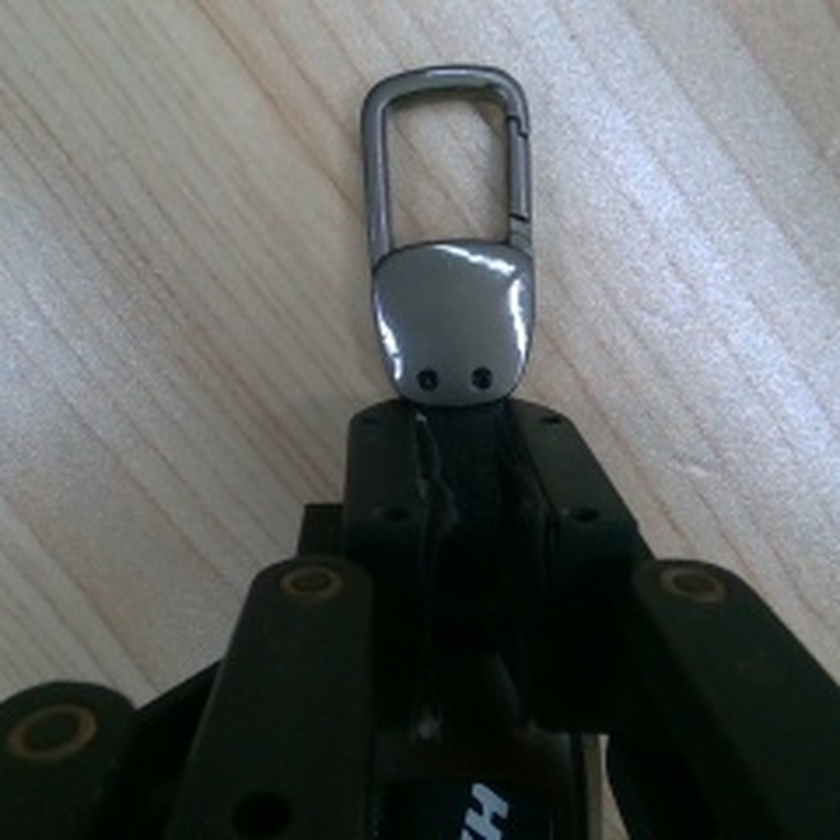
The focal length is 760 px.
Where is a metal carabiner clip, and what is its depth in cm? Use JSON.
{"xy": [456, 285], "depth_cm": 8.1}
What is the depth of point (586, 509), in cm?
7.1
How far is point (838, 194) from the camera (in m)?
0.101
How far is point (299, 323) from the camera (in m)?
0.106
